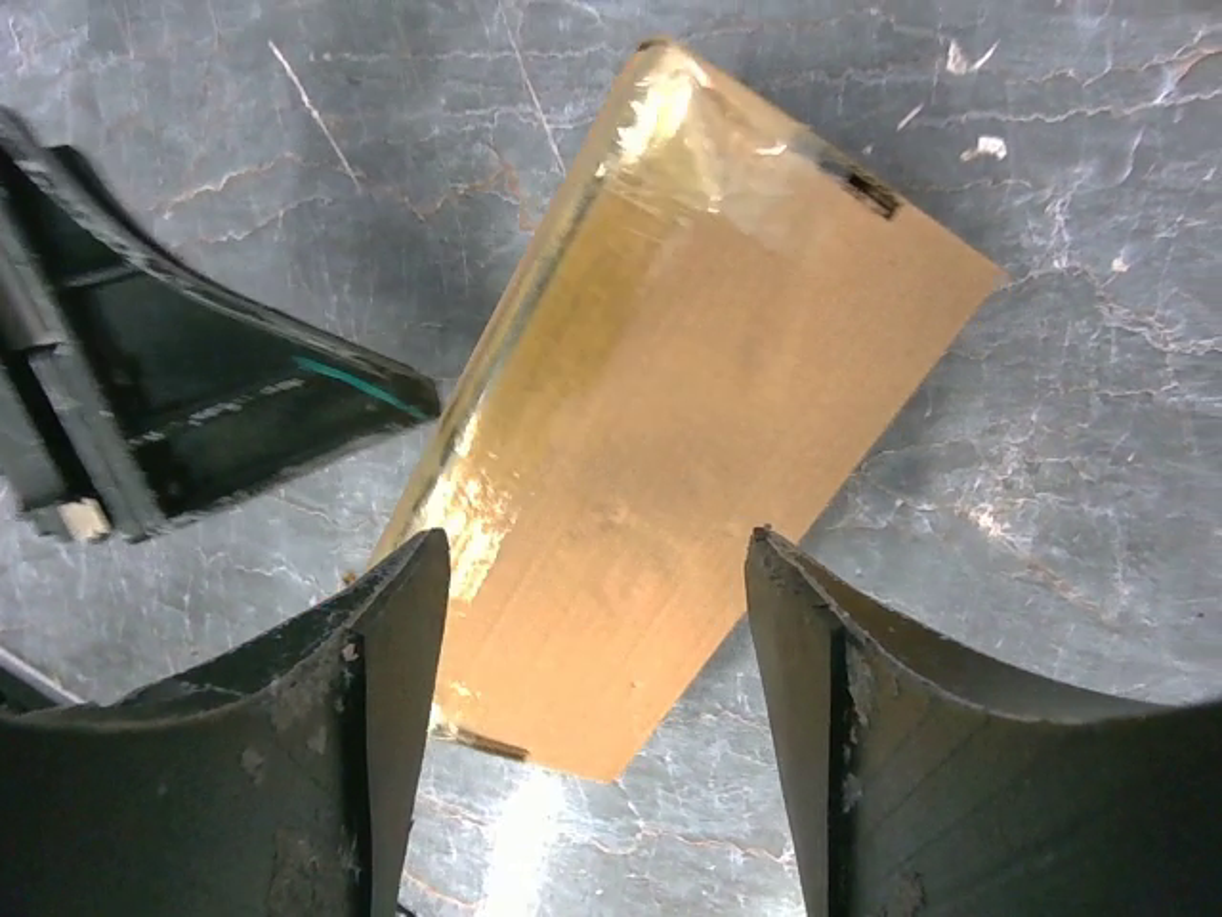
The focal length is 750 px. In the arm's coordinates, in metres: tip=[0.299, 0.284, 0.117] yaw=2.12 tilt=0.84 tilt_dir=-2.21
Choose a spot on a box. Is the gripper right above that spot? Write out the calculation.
Box: at (728, 306)
Where the gripper would land: (669, 507)
Offset right in the picture ≈ 0.017 m
Offset up in the picture ≈ 0.051 m
Picture right, in the arm's axes = (cos(yaw), sin(yaw)) = (cos(2.12), sin(2.12)) = (-0.522, 0.853)
Picture up, in the arm's axes = (-sin(yaw), cos(yaw)) = (-0.853, -0.522)
Move = offset right × picture right + offset up × picture up = 0.017 × (-0.522, 0.853) + 0.051 × (-0.853, -0.522) = (-0.052, -0.012) m
Goal = tip + move = (0.299, 0.284) + (-0.052, -0.012) = (0.247, 0.272) m
Distance to move = √((-0.052)² + (-0.012)²) = 0.053 m
Lined up (within 0.02 m)? 0.053 ≥ 0.02, so no
